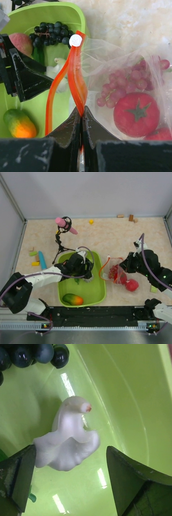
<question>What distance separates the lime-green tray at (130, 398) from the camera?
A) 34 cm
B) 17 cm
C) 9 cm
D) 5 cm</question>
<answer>B)</answer>
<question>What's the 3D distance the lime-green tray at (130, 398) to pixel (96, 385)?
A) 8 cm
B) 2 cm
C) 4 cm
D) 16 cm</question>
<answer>C)</answer>
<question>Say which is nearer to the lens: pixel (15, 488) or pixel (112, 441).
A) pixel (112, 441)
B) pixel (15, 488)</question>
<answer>B)</answer>
